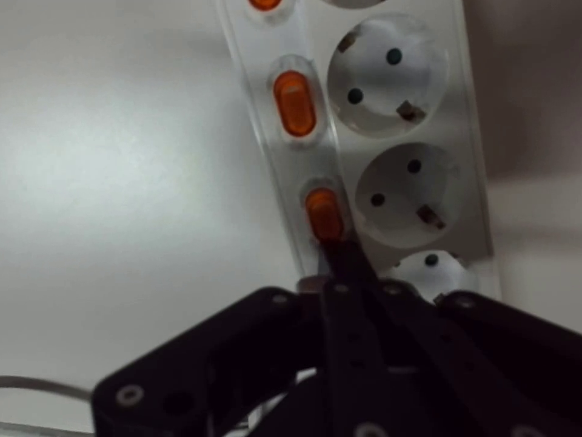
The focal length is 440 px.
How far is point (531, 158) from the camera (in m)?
0.20
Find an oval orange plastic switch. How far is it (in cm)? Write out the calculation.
Pixel: (325, 212)
Edge pixels: (317, 188), (331, 242)
Span in the image = √((331 - 317)² + (242 - 188)²) = 56 px
Physical span ≈ 2.1 cm
Depth = focal length · physical span / span in the image = 440 · 2.1 / 56 = 16.5 cm
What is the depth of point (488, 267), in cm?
17.7
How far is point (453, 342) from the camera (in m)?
0.10
